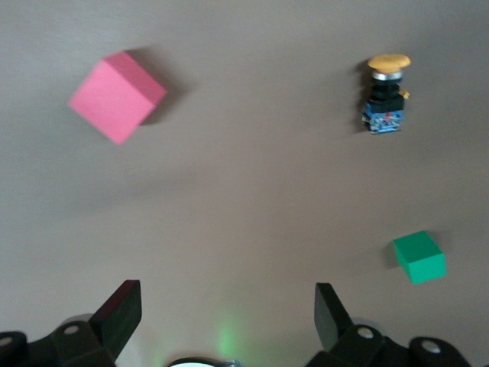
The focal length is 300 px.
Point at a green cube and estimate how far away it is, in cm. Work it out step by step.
Location: (420, 256)
Edges: (413, 234), (427, 280)
Span in the image = sqrt((427 - 413)**2 + (280 - 234)**2) = 48 px
Actual span ~ 6.8 cm
Distance from the camera = focal length * actual span / span in the image = 300 * 6.8 / 48 = 42.5 cm
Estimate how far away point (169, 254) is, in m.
0.458
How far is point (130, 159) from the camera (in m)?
0.373
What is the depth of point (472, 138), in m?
0.372
